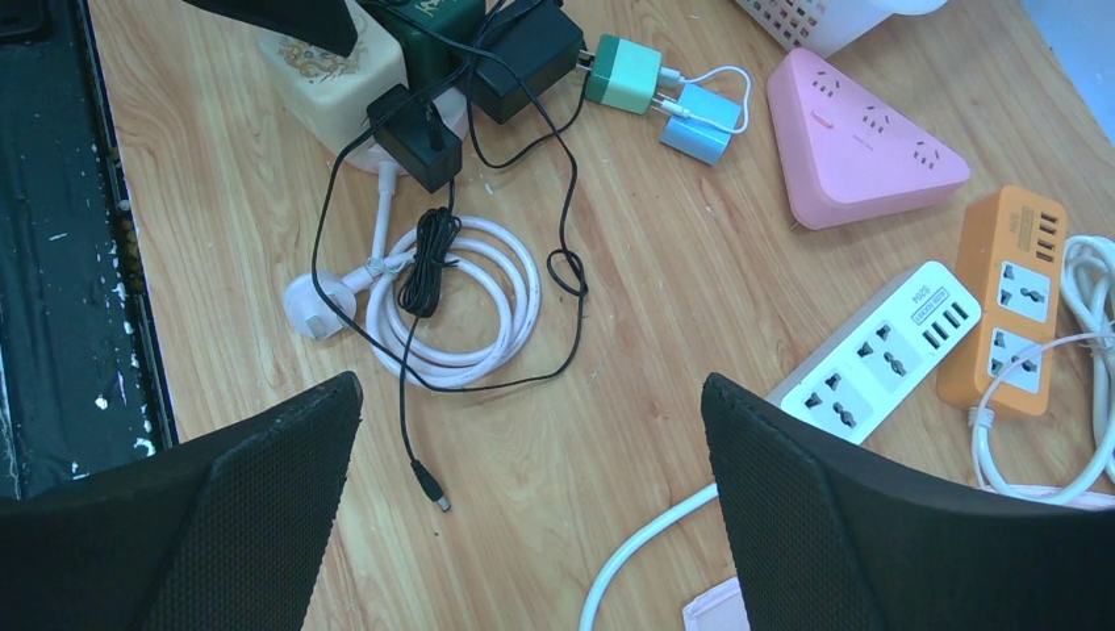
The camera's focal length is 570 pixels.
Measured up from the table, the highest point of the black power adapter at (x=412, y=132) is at 70 millimeters.
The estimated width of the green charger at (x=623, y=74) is 46 millimeters.
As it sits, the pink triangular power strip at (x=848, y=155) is 49 millimeters tall.
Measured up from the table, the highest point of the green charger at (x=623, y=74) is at 27 millimeters.
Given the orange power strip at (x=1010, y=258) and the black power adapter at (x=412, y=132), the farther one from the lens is the orange power strip.
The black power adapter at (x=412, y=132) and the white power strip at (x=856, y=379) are 293 millimeters apart.
